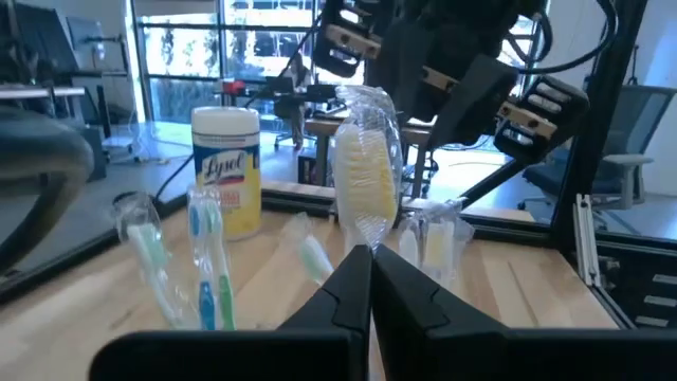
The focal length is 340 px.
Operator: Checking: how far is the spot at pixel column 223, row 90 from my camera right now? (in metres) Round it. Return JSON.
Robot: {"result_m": 4.3}
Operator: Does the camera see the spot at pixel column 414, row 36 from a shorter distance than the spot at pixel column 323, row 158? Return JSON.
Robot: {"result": true}
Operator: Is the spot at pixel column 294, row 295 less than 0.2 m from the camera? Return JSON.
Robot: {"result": false}
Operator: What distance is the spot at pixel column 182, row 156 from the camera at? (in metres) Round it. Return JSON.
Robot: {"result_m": 4.1}
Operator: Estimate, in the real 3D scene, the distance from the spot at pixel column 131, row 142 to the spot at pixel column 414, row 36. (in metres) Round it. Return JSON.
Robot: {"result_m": 4.9}
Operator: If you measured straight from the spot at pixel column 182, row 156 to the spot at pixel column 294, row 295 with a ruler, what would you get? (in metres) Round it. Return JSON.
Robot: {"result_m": 4.2}
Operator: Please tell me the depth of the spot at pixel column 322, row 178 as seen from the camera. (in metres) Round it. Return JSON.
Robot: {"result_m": 2.2}
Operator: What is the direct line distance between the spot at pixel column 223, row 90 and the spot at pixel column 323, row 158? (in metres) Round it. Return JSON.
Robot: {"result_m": 2.8}
